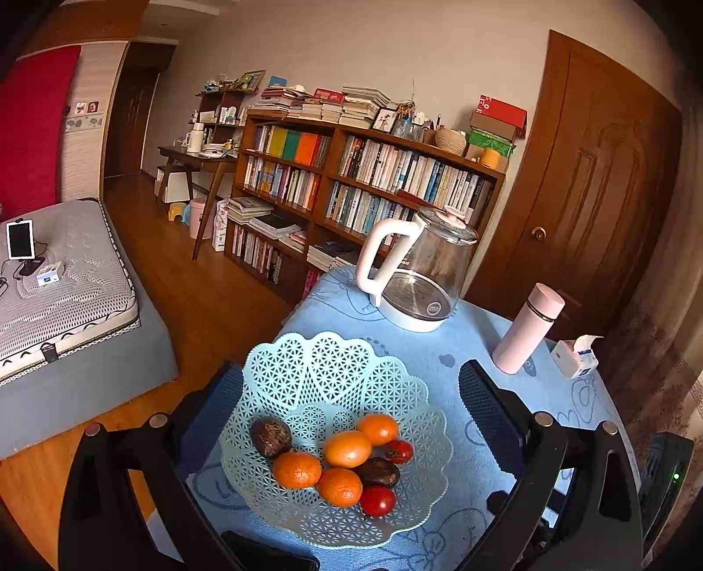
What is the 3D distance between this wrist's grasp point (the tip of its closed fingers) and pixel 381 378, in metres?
0.177

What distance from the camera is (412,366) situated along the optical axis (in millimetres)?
364

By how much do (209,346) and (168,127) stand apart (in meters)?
3.740

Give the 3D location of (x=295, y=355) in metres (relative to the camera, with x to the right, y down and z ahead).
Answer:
(-0.055, 0.069, 0.269)

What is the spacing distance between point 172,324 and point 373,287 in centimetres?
124.3

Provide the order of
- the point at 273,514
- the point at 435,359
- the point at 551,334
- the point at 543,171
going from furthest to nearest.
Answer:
the point at 551,334 → the point at 543,171 → the point at 435,359 → the point at 273,514

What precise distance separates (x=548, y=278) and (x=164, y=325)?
1.654 m

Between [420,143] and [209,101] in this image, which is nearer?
[420,143]

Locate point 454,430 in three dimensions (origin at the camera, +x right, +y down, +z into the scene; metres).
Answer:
(0.132, 0.178, 0.286)

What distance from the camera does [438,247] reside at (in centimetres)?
39.5

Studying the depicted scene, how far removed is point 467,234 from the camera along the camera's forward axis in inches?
15.25

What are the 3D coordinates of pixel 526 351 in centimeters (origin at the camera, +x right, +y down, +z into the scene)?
(30.5, 10.9, 38.4)

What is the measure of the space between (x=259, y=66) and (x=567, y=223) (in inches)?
98.96

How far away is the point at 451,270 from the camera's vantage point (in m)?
0.414

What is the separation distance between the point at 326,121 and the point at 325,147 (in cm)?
17.9

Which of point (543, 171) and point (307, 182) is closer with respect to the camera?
point (543, 171)

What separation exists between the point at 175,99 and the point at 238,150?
8.937 feet

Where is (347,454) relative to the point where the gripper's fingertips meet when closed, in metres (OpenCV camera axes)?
(-0.001, 0.109, 0.070)

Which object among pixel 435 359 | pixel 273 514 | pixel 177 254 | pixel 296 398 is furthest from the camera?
pixel 177 254

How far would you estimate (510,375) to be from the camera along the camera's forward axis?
0.404 meters

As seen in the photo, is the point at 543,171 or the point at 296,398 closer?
the point at 296,398

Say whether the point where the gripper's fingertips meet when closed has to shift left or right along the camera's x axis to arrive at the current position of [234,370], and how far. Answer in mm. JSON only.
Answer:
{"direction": "left", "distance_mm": 47}

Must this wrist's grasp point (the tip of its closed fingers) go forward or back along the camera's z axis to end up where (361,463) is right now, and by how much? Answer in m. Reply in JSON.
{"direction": "forward", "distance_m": 0.073}

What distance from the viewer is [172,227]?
7.029ft

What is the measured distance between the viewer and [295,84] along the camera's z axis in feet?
4.994

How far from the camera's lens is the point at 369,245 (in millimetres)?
400

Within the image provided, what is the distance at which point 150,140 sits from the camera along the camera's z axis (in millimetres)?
3317
